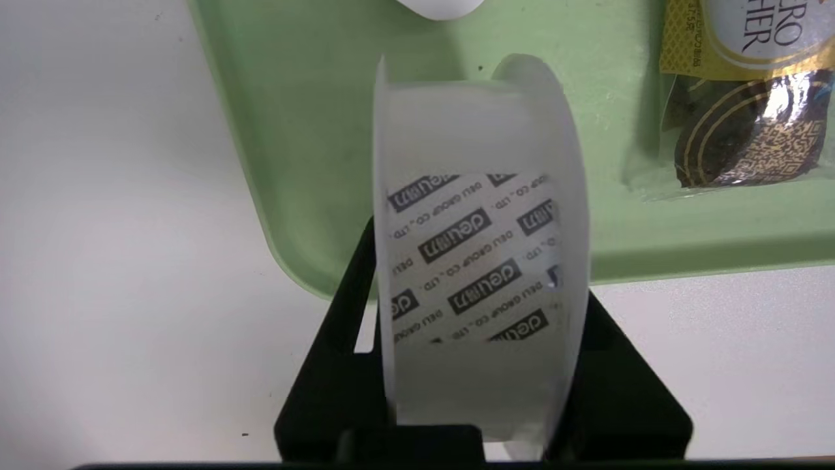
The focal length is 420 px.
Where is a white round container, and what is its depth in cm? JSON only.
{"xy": [479, 260], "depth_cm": 7.4}
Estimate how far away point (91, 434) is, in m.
0.25
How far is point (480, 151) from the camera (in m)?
0.08
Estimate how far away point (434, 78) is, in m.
0.15
